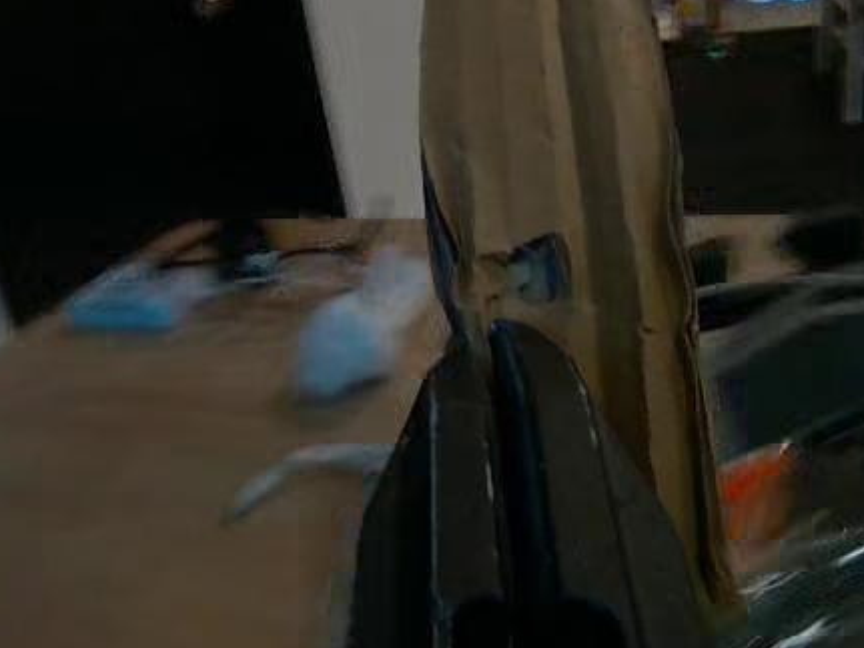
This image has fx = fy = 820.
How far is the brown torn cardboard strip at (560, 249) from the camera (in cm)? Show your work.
True span ≈ 3.5 cm
Endpoints: (458, 266), (681, 230)
Apparent span = √((681 − 458)² + (266 − 230)²) = 226 px
Depth = focal length × true span / apparent span = 820 × 3.5 / 226 = 12.7 cm
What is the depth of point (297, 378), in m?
0.439
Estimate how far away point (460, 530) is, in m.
0.071
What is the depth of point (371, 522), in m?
0.077
